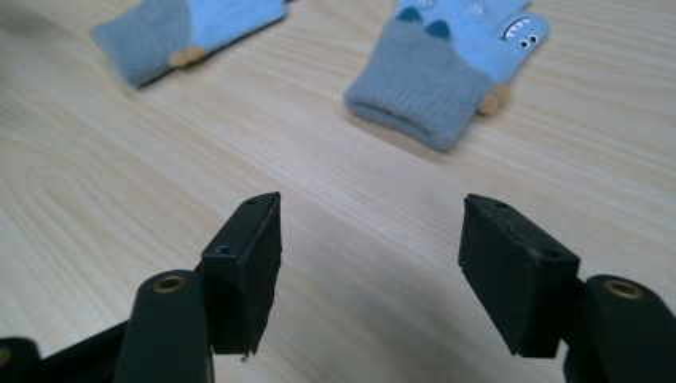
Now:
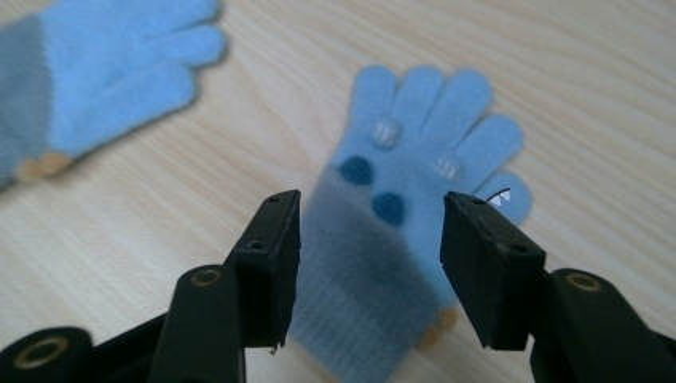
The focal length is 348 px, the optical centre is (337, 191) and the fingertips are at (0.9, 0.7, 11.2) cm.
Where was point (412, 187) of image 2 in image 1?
[452, 18]
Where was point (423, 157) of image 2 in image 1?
[456, 7]
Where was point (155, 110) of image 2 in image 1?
[259, 20]
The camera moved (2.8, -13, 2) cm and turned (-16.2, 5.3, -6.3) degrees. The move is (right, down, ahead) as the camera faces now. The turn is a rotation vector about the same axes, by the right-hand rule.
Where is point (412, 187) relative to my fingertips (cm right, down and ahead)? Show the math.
In image 1: (452, 18)
Lens distortion: small
With the camera's turn undone = (452, 18) rotated by (16.2, -5.3, 6.3) degrees = (464, -104)
Disparity in y = -104 - 187 = -291 px
Pixels from centre = -104 - 191 = -295 px
Depth = (focal length * move down - pixels from centre * move ahead) / disparity = (348 * (-13) - (-295) * 2) / (-291) = (-4524 - (-590)) / (-291) = -3934 / (-291) = 13.5 cm
Right of the camera = (x - centre x) * depth / focal length = (412 - 337) * 13.5 / 348 = 2.9 cm
Down from the camera = (y - centre y) * depth / focal length = (187 - 191) * 13.5 / 348 = -0.2 cm
From the fingertips = (right, down, depth) - fingertips = (2.9, -0.2, 13.5) - (0.9, 0.7, 11.2) = (2.0, -0.9, 2.3) cm
Between the fingers? no
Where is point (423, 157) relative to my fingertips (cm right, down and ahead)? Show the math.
In image 1: (456, 7)
Lens distortion: small
With the camera's turn undone = (456, 7) rotated by (16.2, -5.3, 6.3) degrees = (471, -119)
Disparity in y = -119 - 157 = -276 px
Pixels from centre = -119 - 191 = -310 px
Depth = (focal length * move down - pixels from centre * move ahead) / disparity = (348 * (-13) - (-310) * 2) / (-276) = (-4524 - (-620)) / (-276) = -3904 / (-276) = 14.1 cm
Right of the camera = (x - centre x) * depth / focal length = (423 - 337) * 14.1 / 348 = 3.5 cm
Down from the camera = (y - centre y) * depth / focal length = (157 - 191) * 14.1 / 348 = -1.4 cm
From the fingertips = (right, down, depth) - fingertips = (3.5, -1.4, 14.1) - (0.9, 0.7, 11.2) = (2.6, -2.1, 2.9) cm
Between the fingers? no
